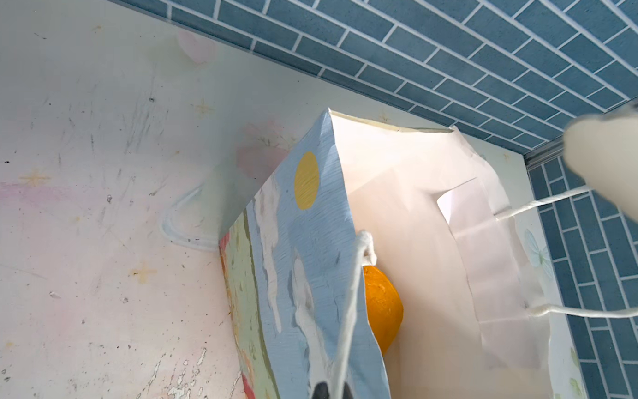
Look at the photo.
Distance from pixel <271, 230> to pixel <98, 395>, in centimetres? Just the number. 23.7
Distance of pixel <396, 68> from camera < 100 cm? yes
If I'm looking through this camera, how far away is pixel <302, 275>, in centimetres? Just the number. 18.0
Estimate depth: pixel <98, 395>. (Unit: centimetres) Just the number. 28.9
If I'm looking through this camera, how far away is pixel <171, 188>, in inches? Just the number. 15.0
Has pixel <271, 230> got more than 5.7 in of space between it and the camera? yes
